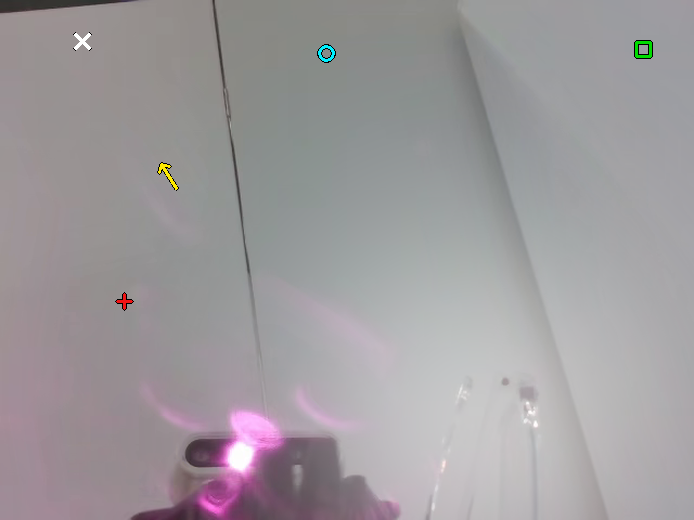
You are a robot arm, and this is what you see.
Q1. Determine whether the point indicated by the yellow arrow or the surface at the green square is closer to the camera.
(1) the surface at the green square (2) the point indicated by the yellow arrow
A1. (1) the surface at the green square

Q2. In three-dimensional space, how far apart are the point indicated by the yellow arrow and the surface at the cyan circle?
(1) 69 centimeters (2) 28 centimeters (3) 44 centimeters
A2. (2) 28 centimeters

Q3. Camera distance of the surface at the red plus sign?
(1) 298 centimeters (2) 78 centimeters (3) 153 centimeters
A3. (2) 78 centimeters

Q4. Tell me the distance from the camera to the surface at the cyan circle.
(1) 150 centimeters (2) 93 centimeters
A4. (2) 93 centimeters

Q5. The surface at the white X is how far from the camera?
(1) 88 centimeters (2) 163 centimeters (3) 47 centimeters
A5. (1) 88 centimeters

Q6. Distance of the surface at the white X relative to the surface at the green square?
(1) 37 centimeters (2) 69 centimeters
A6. (2) 69 centimeters

